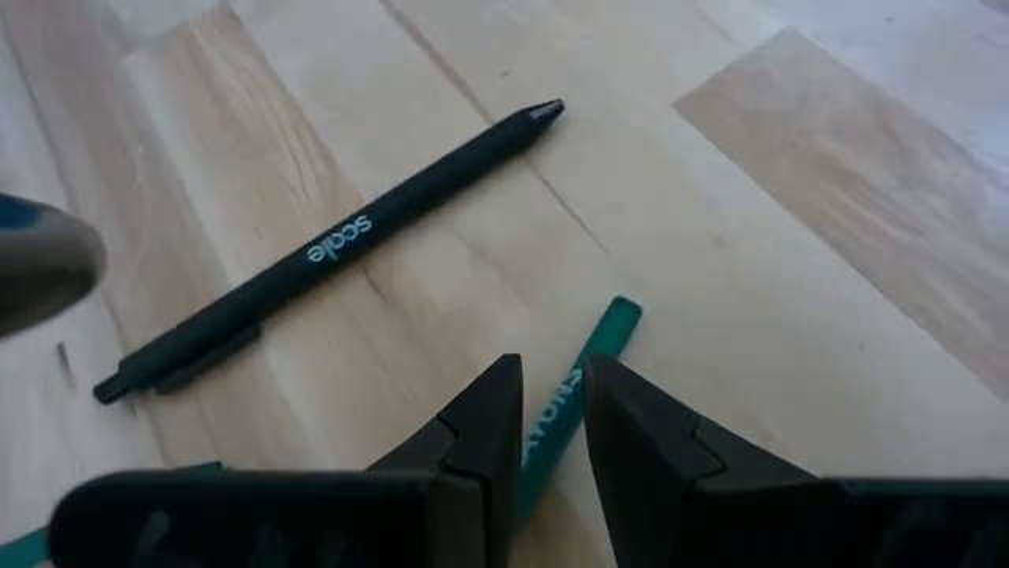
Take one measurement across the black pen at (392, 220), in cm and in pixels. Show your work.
Real size ≈ 14.4 cm
Edge pixels: (105, 403), (555, 118)
Apparent size = √((555 - 105)² + (403 - 118)²) = 533 px
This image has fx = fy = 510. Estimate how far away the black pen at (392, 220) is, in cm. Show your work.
Distance from the camera = focal length × real size / apparent size = 510 × 14.4 / 533 = 13.8 cm
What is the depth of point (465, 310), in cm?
13.3
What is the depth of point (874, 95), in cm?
14.2
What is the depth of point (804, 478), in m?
0.06
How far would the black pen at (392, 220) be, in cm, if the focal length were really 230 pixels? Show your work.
Distance from the camera = focal length × real size / apparent size = 230 × 14.4 / 533 = 6.2 cm
